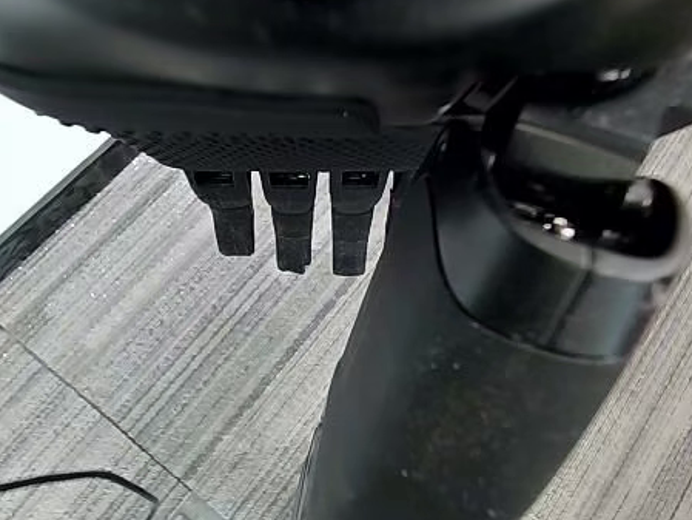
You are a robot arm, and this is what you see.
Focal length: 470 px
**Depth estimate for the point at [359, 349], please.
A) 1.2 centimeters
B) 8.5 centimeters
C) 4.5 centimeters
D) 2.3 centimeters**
B

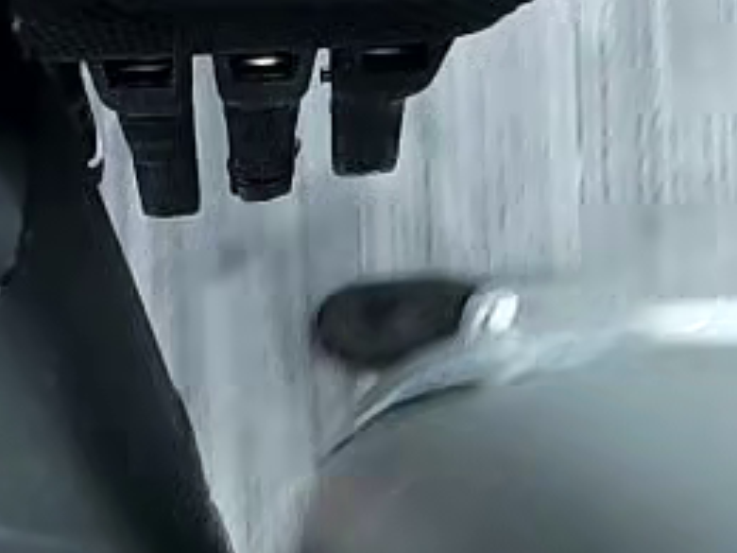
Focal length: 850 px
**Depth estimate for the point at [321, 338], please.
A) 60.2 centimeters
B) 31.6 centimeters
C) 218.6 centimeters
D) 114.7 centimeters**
A

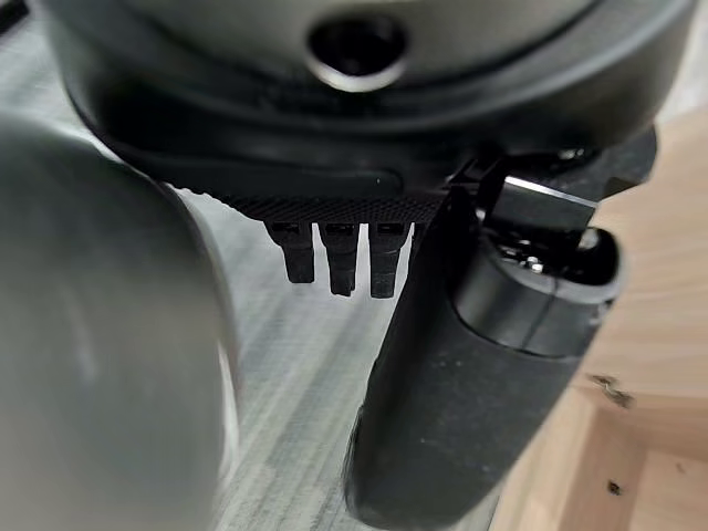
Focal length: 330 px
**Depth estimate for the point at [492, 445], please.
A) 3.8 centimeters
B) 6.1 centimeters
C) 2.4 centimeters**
B

